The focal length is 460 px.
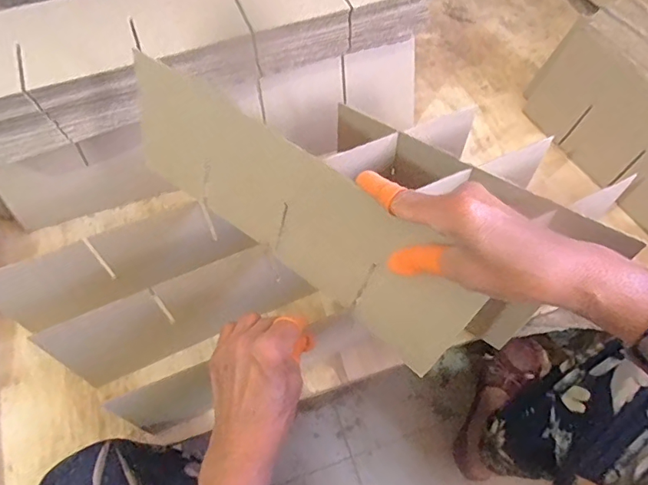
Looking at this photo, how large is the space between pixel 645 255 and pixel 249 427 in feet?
1.82

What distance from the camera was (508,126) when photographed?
69.1 cm

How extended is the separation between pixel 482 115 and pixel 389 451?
0.57 m

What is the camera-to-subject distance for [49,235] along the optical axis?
1.930 feet

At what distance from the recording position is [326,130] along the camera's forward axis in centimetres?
64.8

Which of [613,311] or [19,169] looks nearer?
[613,311]

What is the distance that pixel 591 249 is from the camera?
0.934 feet

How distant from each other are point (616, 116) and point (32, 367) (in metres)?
0.77

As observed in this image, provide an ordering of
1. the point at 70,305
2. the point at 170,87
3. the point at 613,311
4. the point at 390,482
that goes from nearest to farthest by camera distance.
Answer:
the point at 613,311 < the point at 170,87 < the point at 70,305 < the point at 390,482

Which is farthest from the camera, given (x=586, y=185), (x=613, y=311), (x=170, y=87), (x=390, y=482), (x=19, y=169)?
(x=390, y=482)

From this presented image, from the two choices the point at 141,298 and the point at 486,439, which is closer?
the point at 141,298

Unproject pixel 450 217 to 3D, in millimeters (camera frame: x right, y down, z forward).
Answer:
(77, -15, 280)

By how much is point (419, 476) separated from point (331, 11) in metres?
0.70

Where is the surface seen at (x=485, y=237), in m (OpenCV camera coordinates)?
(0.096, -0.003, 0.272)

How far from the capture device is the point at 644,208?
590 mm

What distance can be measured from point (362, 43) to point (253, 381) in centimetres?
41.6

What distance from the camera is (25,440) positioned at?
0.47 meters

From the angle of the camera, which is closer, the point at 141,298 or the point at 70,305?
the point at 141,298

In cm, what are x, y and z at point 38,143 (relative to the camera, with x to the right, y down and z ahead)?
(-30.9, -10.7, 49.5)

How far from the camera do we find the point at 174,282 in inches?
17.06

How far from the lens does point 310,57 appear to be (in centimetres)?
54.2

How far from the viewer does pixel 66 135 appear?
0.51m

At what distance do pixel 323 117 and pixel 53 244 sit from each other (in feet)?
1.27
